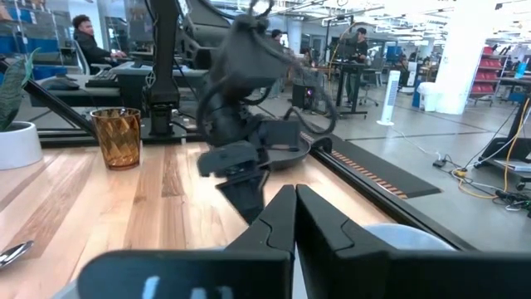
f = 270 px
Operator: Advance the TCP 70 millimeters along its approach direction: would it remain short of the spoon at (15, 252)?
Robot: yes
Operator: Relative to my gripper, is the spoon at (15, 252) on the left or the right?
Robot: left
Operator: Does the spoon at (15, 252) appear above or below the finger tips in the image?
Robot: below
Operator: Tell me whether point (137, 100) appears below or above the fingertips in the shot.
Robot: above
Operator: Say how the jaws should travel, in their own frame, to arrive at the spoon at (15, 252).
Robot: 298 millimeters to the left, then 157 millimeters down, then 146 millimeters forward
